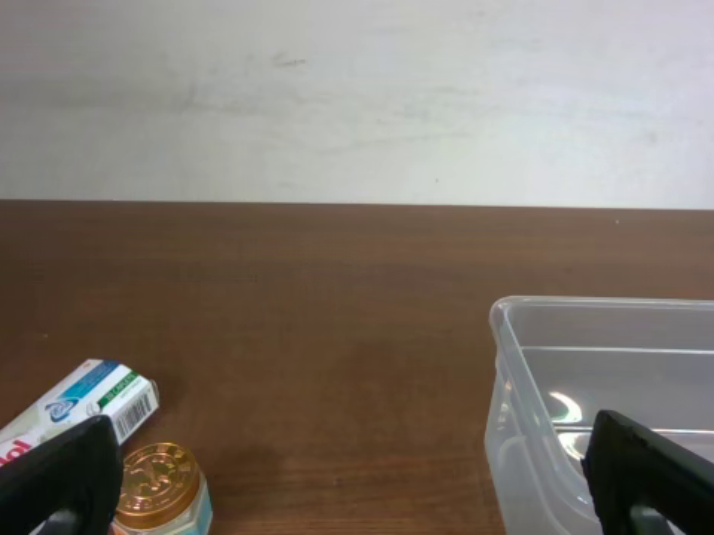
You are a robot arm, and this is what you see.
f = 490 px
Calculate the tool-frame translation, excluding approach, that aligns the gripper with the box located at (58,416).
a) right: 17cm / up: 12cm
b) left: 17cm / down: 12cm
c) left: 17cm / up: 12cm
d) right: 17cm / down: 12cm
b
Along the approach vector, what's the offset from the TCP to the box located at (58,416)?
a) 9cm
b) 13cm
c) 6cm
b
